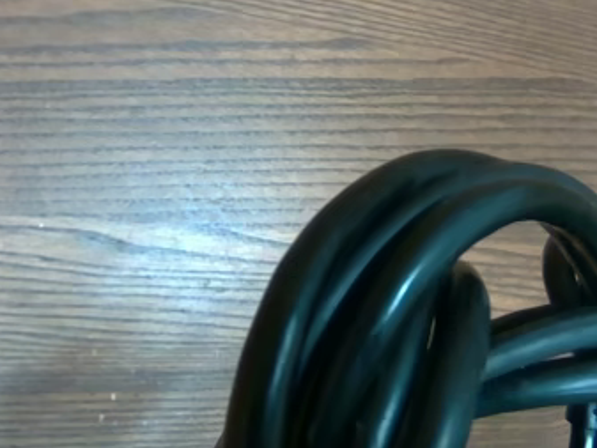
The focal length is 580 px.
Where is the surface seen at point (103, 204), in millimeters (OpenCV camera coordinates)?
(-95, -9, 283)

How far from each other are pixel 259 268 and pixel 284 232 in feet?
0.079

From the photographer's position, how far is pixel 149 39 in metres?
0.307

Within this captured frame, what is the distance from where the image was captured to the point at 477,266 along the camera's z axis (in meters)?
0.352

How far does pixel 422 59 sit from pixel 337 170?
9.7 centimetres

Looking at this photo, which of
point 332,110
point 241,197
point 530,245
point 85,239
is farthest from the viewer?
point 530,245

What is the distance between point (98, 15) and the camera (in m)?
0.300

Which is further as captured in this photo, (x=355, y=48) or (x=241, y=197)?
(x=355, y=48)

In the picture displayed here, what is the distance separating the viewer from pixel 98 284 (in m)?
0.276

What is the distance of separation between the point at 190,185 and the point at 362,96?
11.7cm

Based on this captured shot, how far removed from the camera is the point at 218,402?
0.934 feet

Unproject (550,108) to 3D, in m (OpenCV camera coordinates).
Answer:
(0.171, -0.078, 0.394)

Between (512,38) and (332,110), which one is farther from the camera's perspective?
(512,38)

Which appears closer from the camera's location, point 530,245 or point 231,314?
point 231,314

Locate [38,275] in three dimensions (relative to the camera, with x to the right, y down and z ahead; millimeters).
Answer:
(-122, 24, 268)

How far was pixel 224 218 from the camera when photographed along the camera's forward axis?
30.3cm

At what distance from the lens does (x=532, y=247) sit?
36.8 centimetres

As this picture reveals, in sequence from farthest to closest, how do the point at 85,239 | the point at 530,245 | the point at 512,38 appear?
the point at 512,38 > the point at 530,245 > the point at 85,239

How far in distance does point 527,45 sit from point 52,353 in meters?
0.351

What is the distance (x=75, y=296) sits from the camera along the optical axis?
27.1 cm

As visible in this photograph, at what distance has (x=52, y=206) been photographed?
275 millimetres

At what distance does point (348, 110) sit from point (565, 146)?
0.163 m

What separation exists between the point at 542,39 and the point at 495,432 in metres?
0.265
